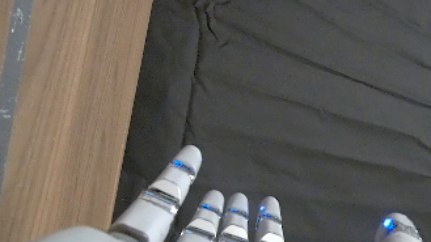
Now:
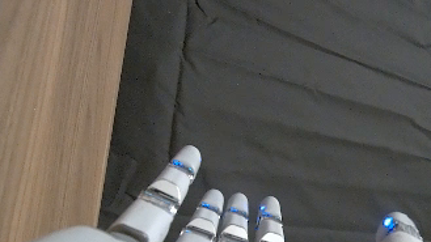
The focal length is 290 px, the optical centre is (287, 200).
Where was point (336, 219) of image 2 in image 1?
[341, 237]
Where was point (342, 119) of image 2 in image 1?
[349, 139]
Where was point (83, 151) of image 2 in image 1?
[96, 173]
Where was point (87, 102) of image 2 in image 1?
[102, 127]
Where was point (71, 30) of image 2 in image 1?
[90, 61]
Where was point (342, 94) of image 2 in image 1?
[349, 114]
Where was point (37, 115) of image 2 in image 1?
[56, 144]
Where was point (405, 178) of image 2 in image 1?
[411, 197]
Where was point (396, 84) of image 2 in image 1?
[402, 104]
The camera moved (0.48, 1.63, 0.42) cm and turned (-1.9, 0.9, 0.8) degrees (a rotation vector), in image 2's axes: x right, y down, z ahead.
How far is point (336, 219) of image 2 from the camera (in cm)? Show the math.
In image 1: (341, 237)
Lens distortion: small
With the camera's turn undone = (341, 237) rotated by (1.9, -0.9, -0.8) degrees = (337, 226)
Shift in y = 226 − 219 = 7 px, too small to triangulate
Depth ≈ 71.2 cm
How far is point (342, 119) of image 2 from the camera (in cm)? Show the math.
In image 1: (349, 139)
Lens distortion: small, but non-square pixels can throw off triangulation
Depth ≈ 68.4 cm
